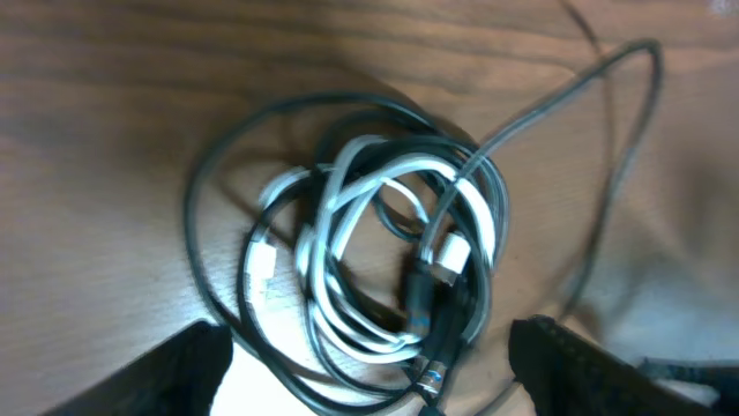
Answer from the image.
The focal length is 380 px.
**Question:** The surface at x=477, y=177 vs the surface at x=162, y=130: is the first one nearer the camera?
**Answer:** nope

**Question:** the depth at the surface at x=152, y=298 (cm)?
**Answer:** 14.9 centimetres

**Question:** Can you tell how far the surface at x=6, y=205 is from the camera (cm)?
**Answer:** 12.8 centimetres

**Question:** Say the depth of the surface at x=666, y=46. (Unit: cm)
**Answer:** 23.9 centimetres

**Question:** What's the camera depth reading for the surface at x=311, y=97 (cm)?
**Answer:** 16.0 centimetres

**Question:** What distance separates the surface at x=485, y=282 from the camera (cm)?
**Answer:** 18.7 centimetres

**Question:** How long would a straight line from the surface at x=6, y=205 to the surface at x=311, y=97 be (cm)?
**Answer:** 11.5 centimetres

